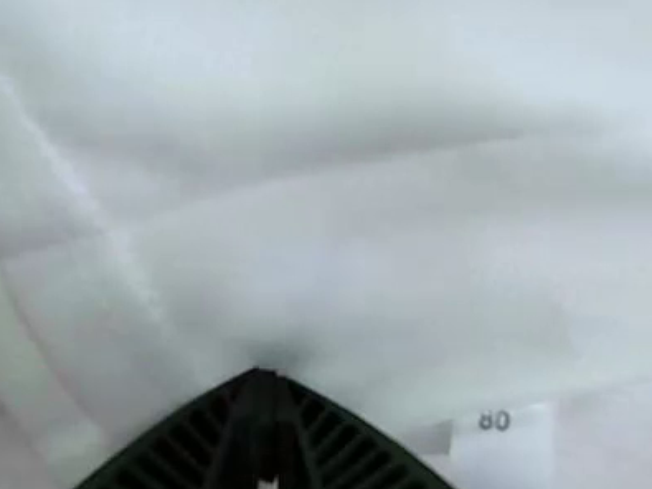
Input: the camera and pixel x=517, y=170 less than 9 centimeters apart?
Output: no
